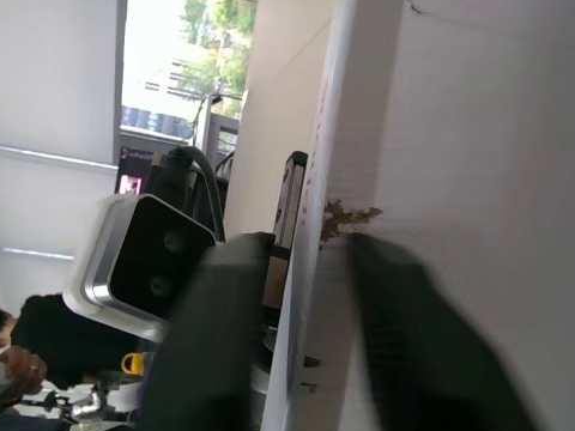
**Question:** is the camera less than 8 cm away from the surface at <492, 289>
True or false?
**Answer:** False

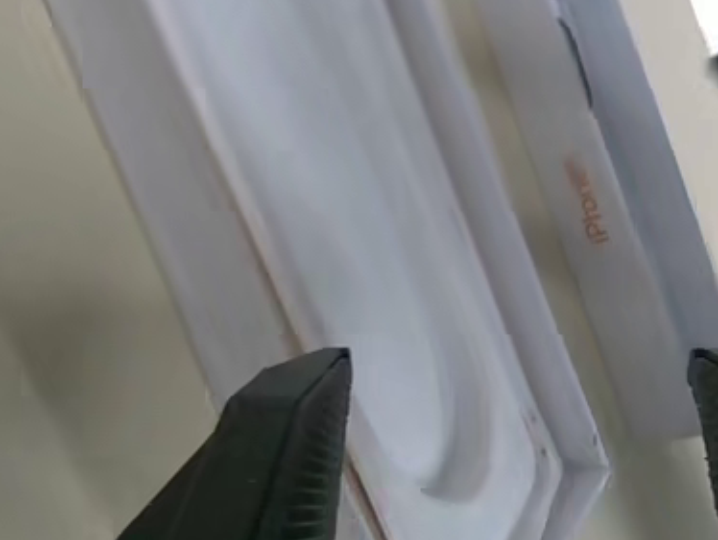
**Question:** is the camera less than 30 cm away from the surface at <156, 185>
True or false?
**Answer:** True

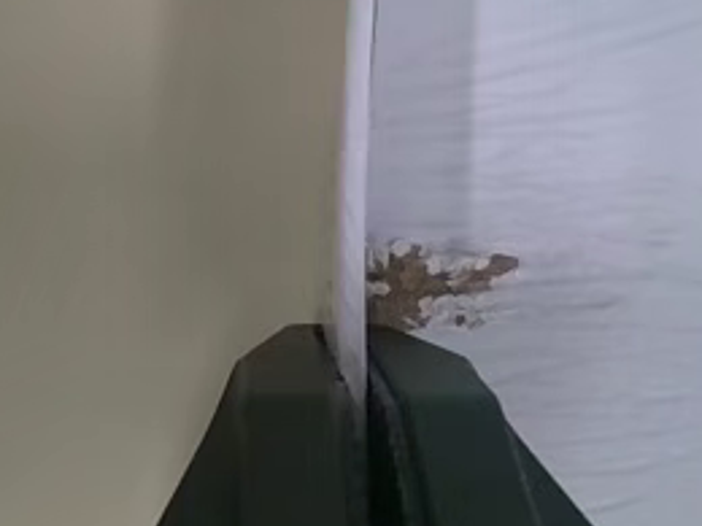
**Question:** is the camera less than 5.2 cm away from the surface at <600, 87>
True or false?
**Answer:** False

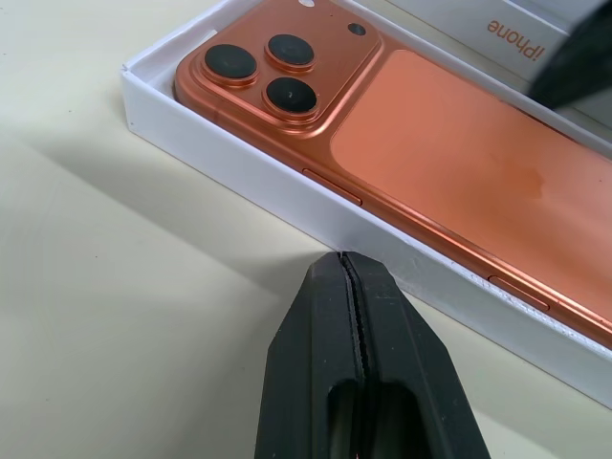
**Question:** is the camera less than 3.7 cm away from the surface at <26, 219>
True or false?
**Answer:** False

